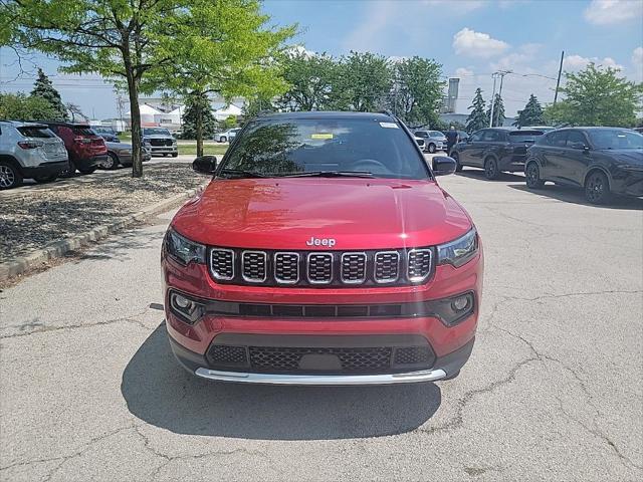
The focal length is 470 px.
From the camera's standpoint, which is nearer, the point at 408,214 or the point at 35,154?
the point at 408,214

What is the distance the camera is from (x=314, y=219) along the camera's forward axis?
101 inches

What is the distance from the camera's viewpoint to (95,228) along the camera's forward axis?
23.0ft

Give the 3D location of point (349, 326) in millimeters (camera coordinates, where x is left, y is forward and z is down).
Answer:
(-139, 2342, 431)

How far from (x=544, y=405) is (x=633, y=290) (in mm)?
2957

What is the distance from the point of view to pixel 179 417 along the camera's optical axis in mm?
2738

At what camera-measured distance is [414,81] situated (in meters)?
60.5

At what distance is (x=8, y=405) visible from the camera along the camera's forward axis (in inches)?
111

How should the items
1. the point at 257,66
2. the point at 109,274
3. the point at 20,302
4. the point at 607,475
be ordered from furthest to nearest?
the point at 257,66
the point at 109,274
the point at 20,302
the point at 607,475

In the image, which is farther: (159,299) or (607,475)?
(159,299)

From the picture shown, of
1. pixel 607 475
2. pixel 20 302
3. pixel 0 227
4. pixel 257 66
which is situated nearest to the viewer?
pixel 607 475

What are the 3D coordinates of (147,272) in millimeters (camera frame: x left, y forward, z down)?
(1998, 5348, 363)

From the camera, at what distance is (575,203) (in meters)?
11.2

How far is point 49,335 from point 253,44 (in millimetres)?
9460

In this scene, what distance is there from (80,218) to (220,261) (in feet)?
20.5

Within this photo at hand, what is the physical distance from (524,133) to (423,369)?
51.7ft

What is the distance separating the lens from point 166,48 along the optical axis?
10570 mm

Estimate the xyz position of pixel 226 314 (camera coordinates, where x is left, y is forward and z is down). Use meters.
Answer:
(0.49, 2.41, 0.38)

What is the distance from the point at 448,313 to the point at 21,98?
163 ft

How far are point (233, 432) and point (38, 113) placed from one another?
48.3 metres

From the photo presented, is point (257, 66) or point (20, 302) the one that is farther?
point (257, 66)

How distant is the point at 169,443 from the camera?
2521mm

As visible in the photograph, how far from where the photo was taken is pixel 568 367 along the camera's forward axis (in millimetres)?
3381
